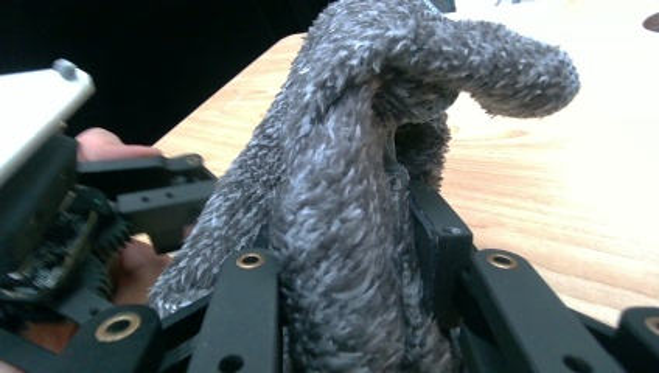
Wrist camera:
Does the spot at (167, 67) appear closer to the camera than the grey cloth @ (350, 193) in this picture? No.
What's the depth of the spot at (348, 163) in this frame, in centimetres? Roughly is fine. About 7 centimetres.
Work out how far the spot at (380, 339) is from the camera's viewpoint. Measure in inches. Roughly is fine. About 3 inches.
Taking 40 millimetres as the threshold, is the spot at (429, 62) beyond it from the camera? Yes.
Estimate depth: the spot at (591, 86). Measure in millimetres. About 263 millimetres.
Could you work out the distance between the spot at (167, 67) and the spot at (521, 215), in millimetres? About 1053 millimetres.
